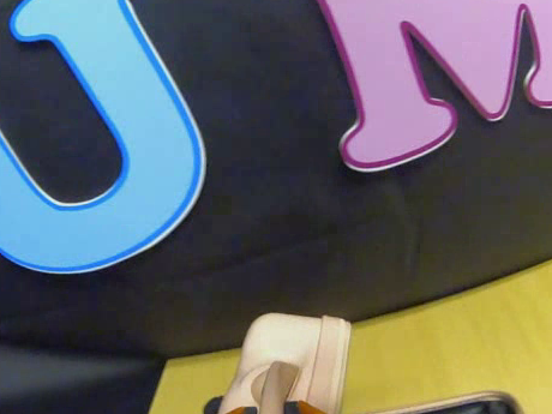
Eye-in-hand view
**Which object, point 264,52 or point 107,412, has more distance to the camera?**
point 107,412

**Which object, point 448,125 or point 313,239, has more distance to the camera?**
point 313,239

**Under 20cm from the camera, point 432,90?**
No

**Not the pixel distance, the real one: how far is point 432,90 from point 264,52 (centimeters)? Digits only.**
16.5

**Taking depth into account, what's the distance between point 197,120 and point 107,412 (centimeters)? Digits only.**
66.5

